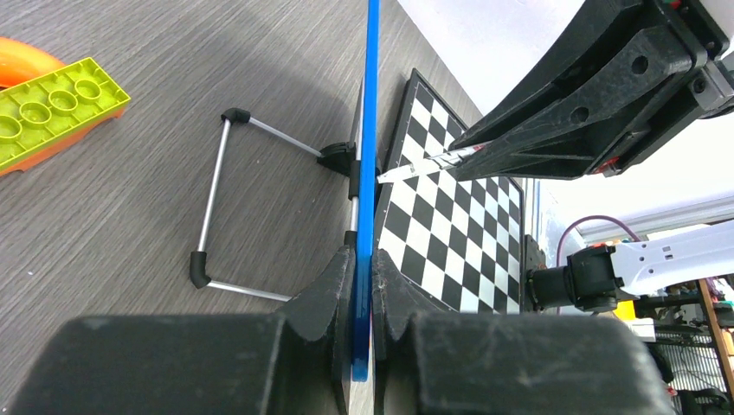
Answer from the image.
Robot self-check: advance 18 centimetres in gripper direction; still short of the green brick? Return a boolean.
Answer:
false
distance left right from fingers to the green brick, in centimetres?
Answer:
left 17.5 centimetres
